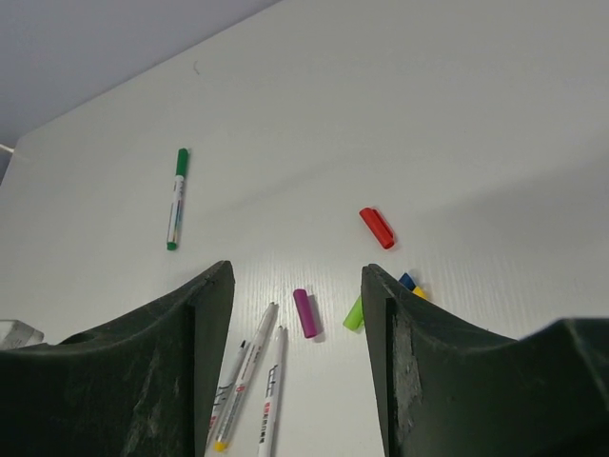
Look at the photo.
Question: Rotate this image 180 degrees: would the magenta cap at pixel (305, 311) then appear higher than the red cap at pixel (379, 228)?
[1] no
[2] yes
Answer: 2

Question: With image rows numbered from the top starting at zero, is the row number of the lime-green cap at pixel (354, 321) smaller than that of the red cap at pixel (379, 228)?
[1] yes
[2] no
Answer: 2

